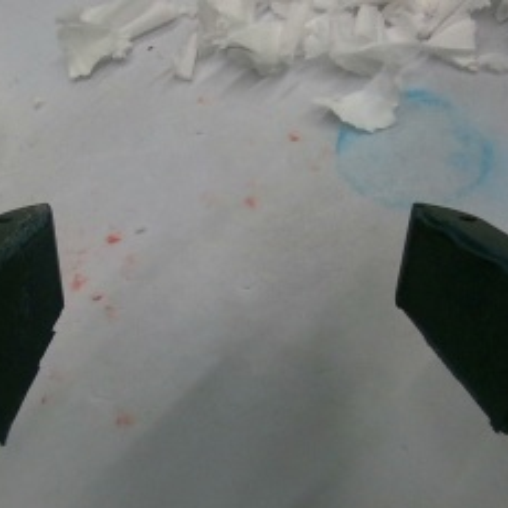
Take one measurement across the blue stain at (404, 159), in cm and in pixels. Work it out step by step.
True size ≈ 4.2 cm
Endpoints: (356, 188), (469, 123)
Size in pixels = sqrt((469 - 356)^2 + (188 - 123)^2) = 130 px
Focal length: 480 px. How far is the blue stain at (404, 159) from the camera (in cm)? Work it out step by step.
Depth = focal length * true size / size in pixels = 480 * 4.2 / 130 = 15.5 cm
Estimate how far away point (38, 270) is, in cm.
9.5
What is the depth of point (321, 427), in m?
0.114
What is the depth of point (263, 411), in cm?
11.8
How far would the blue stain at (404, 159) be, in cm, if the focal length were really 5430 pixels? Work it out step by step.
Depth = focal length * true size / size in pixels = 5430 * 4.2 / 130 = 175.4 cm
